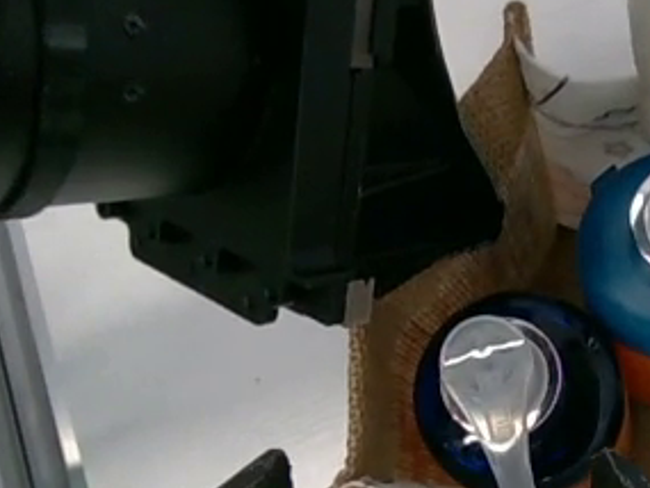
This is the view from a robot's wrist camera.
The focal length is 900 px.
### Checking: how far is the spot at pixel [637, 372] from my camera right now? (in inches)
10.0 inches or so.

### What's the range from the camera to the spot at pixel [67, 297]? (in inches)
Roughly 17.3 inches.

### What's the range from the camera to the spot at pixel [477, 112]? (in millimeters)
Roughly 238 millimeters.

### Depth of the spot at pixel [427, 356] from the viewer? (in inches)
Roughly 8.9 inches from the viewpoint.

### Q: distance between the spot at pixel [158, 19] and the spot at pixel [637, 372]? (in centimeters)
My estimate is 17.6 centimeters.

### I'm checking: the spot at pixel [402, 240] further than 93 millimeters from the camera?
Yes.

